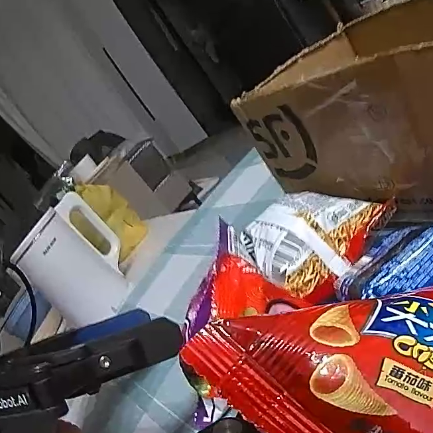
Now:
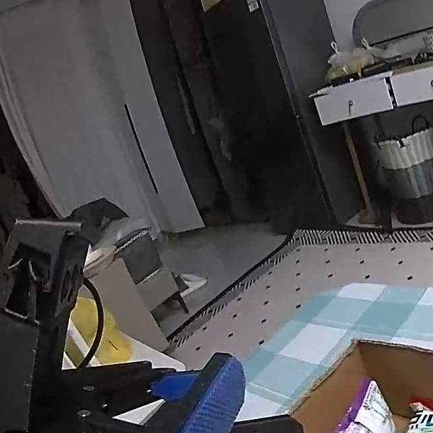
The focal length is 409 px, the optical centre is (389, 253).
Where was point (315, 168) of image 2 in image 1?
[303, 43]
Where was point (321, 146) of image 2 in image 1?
[304, 21]
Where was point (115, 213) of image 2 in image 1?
[114, 140]
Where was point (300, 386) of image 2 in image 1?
hidden
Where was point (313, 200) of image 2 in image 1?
hidden
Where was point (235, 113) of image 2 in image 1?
[213, 16]
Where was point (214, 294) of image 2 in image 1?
hidden
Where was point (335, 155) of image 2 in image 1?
[321, 28]
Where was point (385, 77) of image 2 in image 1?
out of view
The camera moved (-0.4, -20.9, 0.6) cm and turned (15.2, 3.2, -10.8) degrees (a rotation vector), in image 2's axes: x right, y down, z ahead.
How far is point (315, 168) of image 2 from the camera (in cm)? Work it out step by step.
Match in image 1: (303, 43)
Lens distortion: too large to triangulate
Depth by eye ≈ 228.8 cm
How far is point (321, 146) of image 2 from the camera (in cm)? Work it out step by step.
Match in image 1: (304, 21)
Lens distortion: too large to triangulate
Depth by eye ≈ 228.9 cm
